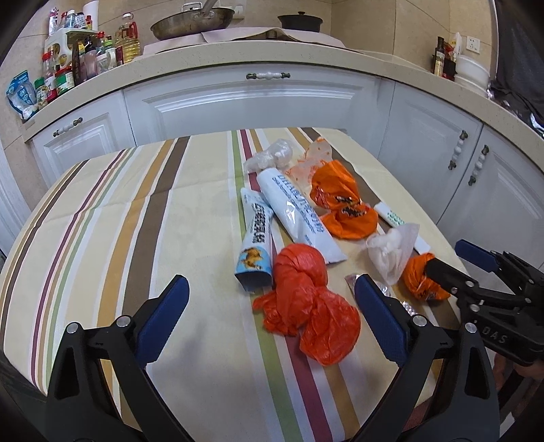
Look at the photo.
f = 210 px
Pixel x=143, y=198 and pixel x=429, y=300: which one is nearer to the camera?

Pixel x=429, y=300.

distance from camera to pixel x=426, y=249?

Approximately 197 mm.

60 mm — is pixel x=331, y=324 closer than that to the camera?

No.

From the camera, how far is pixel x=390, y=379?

Approximately 109 mm.

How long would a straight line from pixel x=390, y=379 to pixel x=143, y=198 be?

Approximately 356 mm.

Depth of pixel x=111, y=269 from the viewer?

Approximately 176 mm.

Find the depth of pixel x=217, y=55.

Approximately 381 mm.

